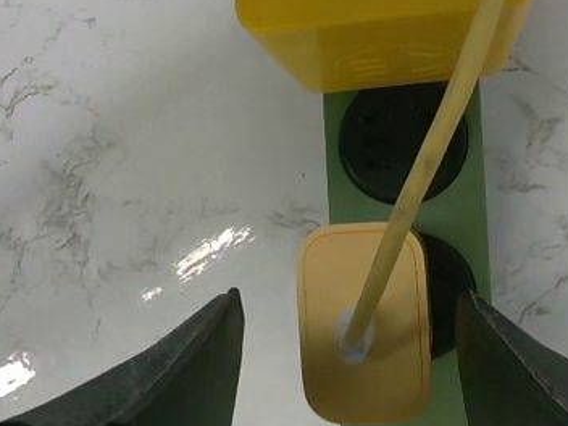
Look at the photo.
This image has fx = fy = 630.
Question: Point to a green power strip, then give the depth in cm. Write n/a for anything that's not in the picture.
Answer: x=470, y=181, 17.8 centimeters

